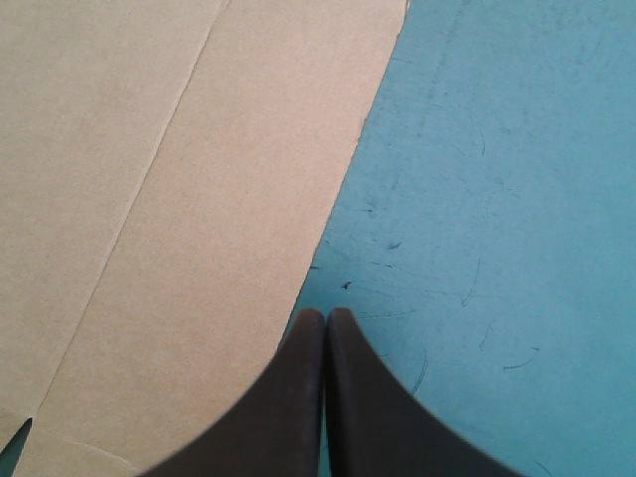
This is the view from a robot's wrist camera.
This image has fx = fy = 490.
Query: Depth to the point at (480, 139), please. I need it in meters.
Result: 0.268 m
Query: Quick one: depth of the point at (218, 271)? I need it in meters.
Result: 0.252 m
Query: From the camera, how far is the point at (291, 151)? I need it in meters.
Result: 0.262 m
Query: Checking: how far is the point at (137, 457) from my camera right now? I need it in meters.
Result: 0.239 m
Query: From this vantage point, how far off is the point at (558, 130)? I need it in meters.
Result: 0.269 m
